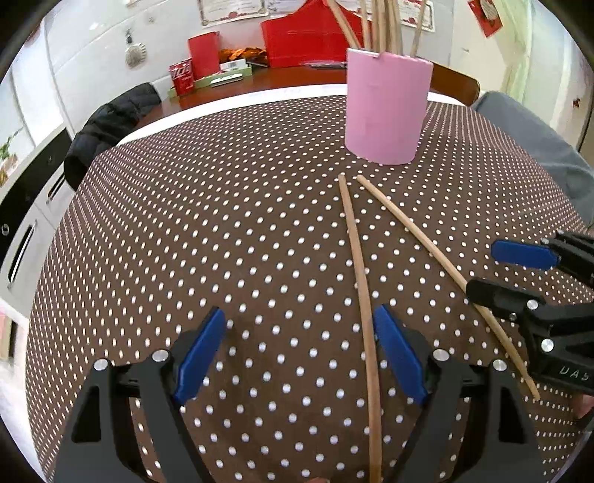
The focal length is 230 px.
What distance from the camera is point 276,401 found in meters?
0.096

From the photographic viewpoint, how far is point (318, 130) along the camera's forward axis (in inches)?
9.72

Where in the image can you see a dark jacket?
(108, 126)

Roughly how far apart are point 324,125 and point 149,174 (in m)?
0.225

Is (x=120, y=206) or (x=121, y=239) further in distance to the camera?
(x=120, y=206)

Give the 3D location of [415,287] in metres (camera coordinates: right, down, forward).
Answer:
(0.072, 0.024, 0.126)

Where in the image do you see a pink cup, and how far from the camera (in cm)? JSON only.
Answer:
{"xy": [386, 111], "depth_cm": 15.9}

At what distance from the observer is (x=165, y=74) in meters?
0.635

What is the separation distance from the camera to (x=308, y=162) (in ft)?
0.679

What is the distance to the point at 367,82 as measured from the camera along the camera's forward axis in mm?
147

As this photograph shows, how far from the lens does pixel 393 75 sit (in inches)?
5.13

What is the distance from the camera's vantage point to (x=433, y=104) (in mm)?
338

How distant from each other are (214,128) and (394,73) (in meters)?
0.252

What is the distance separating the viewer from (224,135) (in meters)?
0.260

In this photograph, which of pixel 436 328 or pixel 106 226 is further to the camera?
pixel 106 226

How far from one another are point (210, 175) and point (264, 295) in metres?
0.142

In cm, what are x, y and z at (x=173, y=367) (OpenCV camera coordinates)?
(-4.6, 4.3, 6.6)

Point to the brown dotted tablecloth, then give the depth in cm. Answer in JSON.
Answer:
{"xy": [186, 222], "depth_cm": 16.9}

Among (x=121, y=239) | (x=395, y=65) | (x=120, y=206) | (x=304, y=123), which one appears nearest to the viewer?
(x=395, y=65)
